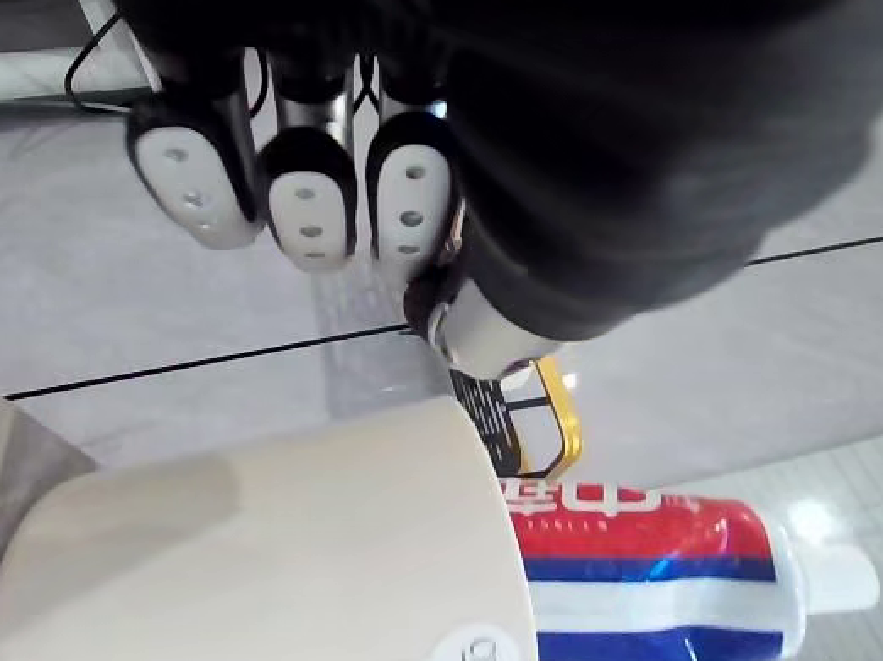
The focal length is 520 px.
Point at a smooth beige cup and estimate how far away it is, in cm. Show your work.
Position in the image: (352, 546)
Edges: (17, 533), (511, 533)
Span in pixels = 511 - 17 = 494 px
True span ≈ 11.4 cm
Depth = focal length · true span / span in pixels = 520 · 11.4 / 494 = 12.0 cm
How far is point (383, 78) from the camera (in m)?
0.092
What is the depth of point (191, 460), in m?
0.136
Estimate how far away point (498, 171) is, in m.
0.075
